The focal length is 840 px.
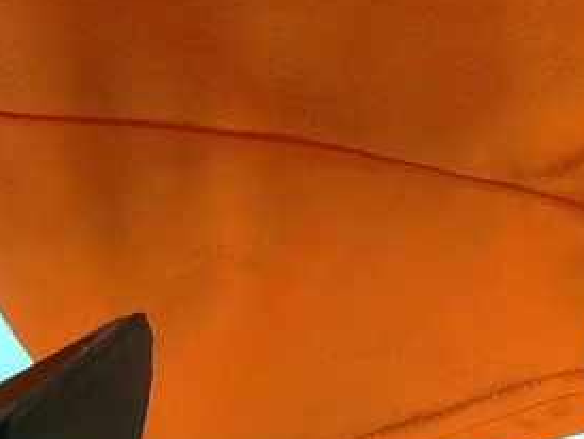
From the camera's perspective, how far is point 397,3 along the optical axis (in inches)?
6.32

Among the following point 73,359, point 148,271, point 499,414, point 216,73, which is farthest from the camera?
point 499,414

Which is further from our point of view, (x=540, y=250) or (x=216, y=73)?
(x=540, y=250)

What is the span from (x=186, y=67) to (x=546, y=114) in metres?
0.074

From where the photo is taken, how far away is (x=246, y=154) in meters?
0.176

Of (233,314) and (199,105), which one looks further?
(233,314)

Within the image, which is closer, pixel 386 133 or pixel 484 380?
pixel 386 133

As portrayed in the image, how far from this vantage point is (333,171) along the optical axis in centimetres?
17.8

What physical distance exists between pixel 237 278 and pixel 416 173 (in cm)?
4.7

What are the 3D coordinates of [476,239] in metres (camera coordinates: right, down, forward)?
(0.042, 0.005, 0.187)

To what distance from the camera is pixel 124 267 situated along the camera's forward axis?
0.188 metres

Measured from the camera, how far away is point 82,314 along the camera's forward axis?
19.3cm

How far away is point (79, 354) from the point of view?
0.403ft

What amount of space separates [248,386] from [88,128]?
0.243 ft

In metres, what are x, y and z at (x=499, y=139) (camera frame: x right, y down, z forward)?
(0.044, -0.017, 0.175)

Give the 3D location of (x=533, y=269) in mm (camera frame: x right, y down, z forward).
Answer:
(57, 12, 191)

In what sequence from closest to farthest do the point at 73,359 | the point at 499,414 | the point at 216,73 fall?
the point at 73,359, the point at 216,73, the point at 499,414

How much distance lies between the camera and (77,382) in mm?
116

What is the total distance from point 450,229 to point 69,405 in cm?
10.0

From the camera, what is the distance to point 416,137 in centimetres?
17.4

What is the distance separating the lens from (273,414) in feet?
0.686

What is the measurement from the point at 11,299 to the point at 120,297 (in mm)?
23

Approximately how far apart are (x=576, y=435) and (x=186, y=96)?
13.7cm
